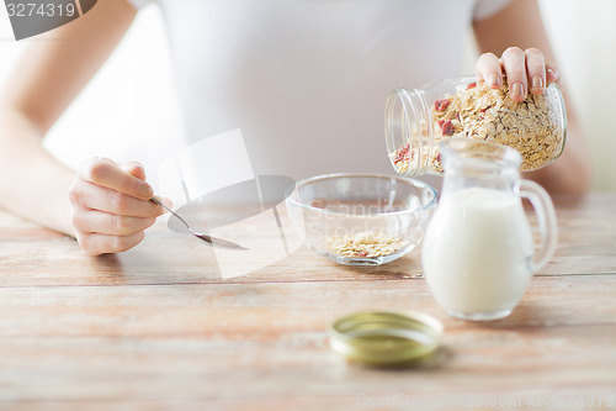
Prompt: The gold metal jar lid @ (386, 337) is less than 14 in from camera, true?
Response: No.

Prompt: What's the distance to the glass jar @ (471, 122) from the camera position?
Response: 90.0 cm.

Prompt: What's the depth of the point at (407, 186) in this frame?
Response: 101.6 cm.

